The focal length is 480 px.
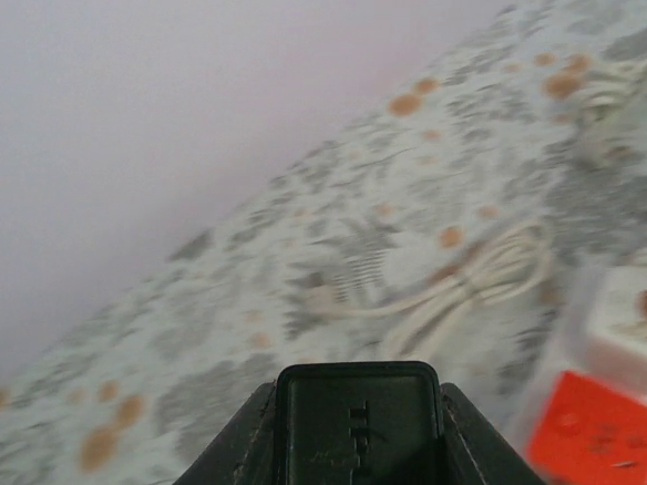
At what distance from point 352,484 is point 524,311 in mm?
367

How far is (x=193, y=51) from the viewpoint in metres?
0.446

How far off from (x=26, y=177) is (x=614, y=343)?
1.566ft

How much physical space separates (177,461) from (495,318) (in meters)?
0.300

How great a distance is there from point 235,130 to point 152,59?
0.374ft

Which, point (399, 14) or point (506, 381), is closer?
point (506, 381)

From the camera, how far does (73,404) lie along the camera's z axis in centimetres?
49.5

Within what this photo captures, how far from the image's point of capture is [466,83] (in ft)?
1.887

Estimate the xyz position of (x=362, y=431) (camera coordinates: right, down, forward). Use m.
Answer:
(0.006, 0.029, 0.073)

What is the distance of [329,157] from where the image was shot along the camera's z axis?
578mm

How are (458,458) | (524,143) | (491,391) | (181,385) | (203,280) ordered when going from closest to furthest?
(458,458)
(491,391)
(181,385)
(524,143)
(203,280)

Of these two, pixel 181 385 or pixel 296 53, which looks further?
pixel 296 53

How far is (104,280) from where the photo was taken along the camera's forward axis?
0.541 meters

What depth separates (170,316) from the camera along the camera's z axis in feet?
1.706

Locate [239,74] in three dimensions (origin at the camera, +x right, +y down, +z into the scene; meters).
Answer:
(-0.084, -0.169, 0.485)

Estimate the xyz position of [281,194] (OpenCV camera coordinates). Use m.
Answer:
(-0.048, -0.057, 0.568)

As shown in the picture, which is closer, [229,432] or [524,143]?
[229,432]

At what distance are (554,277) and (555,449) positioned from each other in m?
0.184

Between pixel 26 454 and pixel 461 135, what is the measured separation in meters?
0.552

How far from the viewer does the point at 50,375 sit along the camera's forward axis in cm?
52.6

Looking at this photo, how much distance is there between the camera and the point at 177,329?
506mm

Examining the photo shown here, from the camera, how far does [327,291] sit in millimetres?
450

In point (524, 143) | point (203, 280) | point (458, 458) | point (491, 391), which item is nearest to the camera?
point (458, 458)
